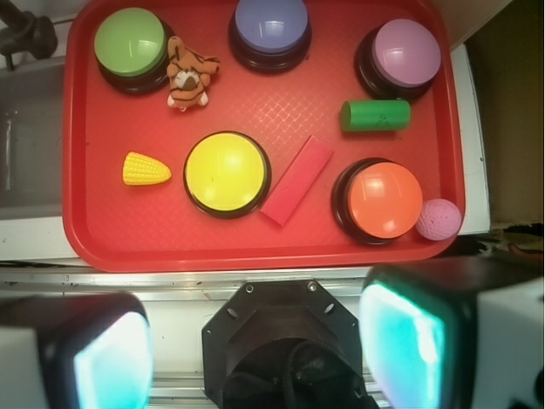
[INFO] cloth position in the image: Not in view
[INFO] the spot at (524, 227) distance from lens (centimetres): 28.1
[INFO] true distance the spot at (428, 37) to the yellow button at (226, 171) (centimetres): 25.0
